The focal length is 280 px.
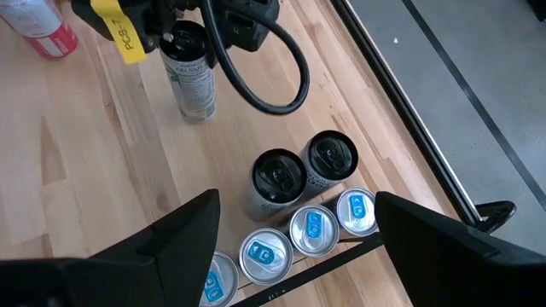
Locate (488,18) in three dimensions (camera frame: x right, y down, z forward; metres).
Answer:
(1.593, -1.024, 2.075)

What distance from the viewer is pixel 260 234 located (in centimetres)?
26.9

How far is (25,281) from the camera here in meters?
0.035

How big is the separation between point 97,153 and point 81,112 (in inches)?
3.17

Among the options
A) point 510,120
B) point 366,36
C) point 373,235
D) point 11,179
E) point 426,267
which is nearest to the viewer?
point 426,267

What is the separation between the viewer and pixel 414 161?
53.1 centimetres

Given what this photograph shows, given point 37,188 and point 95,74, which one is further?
point 95,74

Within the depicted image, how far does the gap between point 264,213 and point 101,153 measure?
30.1 centimetres

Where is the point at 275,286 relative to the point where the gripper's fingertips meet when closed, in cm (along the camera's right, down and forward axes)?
(-1.3, 10.5, 14.7)

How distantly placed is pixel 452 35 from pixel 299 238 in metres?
2.268

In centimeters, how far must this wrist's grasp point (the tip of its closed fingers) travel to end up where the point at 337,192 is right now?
38.4

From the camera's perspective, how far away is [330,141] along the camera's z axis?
0.292 meters

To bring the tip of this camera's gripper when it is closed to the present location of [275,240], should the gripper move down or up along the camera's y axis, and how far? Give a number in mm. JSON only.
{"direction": "down", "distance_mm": 66}

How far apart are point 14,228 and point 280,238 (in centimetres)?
38.8

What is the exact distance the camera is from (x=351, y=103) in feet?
1.804

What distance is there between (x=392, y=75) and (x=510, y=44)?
2159 mm

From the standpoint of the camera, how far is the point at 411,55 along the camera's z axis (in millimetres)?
1810

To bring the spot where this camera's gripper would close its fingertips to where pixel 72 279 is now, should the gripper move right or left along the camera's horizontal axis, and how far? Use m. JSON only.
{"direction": "left", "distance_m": 0.039}

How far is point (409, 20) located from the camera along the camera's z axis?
75.61 inches

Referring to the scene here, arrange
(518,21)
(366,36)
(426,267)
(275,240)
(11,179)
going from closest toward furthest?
(426,267)
(275,240)
(11,179)
(366,36)
(518,21)

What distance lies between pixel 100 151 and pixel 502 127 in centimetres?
216.4

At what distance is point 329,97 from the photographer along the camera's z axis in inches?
21.48

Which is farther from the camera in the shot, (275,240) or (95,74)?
(95,74)

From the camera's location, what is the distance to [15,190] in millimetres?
397

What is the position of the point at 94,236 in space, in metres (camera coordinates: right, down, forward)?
(-0.266, 0.120, 0.396)

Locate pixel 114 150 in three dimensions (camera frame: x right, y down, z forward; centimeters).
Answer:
(-26.2, -0.5, 44.0)

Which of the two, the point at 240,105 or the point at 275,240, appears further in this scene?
the point at 240,105
